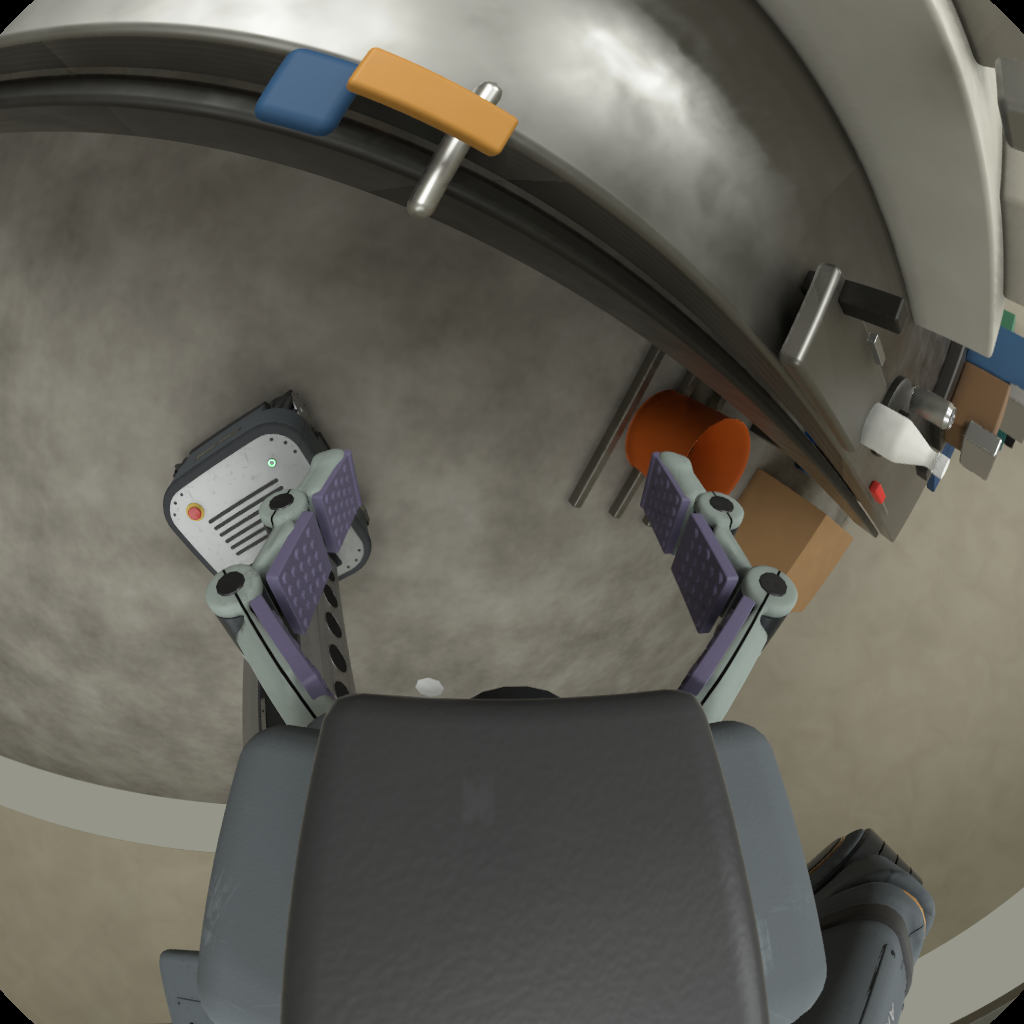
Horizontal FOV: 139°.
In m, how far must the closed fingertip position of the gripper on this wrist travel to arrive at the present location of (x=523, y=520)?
1.374

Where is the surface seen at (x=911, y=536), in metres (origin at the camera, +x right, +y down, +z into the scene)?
(3.536, 0.217, 2.546)

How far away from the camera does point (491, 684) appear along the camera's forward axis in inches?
79.98

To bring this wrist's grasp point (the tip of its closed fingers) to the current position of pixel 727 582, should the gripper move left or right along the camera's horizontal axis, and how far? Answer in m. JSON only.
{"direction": "right", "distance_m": 0.054}

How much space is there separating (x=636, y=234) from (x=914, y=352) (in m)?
0.795

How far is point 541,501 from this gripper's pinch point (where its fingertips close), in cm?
136.3

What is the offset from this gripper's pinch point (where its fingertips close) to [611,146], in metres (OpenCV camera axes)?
(0.071, -0.238, 0.066)

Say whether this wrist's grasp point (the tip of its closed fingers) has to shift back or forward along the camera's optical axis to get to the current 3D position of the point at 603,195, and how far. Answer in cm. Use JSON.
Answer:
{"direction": "forward", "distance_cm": 8.8}

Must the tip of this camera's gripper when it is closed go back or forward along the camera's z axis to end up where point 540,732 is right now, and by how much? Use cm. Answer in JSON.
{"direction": "back", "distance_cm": 11.2}

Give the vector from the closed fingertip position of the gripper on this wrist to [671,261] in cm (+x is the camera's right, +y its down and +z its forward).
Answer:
(13.1, -18.9, 14.0)

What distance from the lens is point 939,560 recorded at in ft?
7.468

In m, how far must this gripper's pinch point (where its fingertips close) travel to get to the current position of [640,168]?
0.265

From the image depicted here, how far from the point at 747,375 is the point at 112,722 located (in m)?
2.631

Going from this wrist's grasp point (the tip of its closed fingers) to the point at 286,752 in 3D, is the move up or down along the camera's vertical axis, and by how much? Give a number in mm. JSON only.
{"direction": "down", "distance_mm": 41}

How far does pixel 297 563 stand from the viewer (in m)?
0.096

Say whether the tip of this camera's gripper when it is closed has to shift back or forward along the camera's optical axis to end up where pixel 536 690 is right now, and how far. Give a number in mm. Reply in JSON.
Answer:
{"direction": "back", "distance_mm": 106}

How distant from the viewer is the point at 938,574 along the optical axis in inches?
89.15

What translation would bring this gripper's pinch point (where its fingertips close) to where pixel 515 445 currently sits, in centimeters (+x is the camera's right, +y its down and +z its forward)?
(1.4, -20.0, 118.9)

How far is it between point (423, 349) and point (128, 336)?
0.809 meters

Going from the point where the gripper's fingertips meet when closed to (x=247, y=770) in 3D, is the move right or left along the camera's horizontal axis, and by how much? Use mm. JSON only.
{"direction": "left", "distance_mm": 30}
